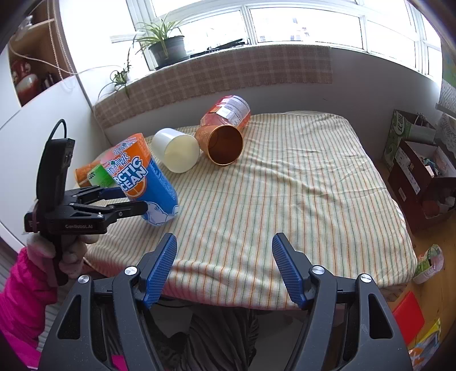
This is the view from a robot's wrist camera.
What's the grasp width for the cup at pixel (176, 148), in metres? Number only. 0.068
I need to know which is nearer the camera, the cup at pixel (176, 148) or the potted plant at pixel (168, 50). cup
